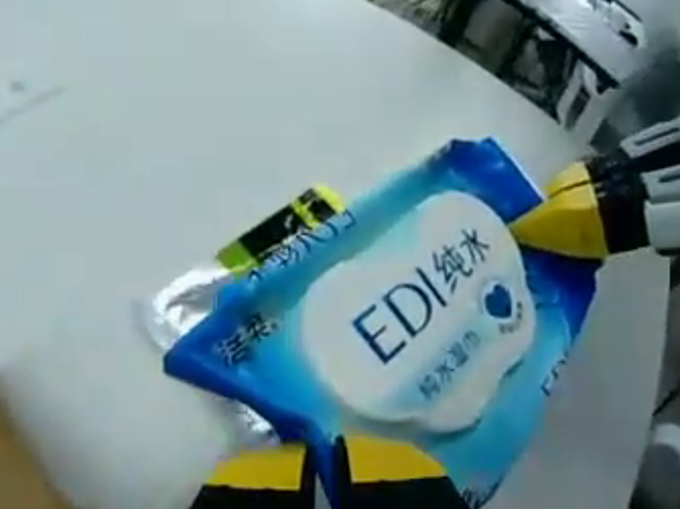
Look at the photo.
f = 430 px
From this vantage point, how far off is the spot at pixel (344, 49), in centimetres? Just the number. 44.3
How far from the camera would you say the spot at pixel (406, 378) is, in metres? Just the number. 0.125
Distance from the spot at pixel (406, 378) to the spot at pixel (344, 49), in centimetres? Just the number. 41.6
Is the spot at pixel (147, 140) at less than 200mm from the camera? no
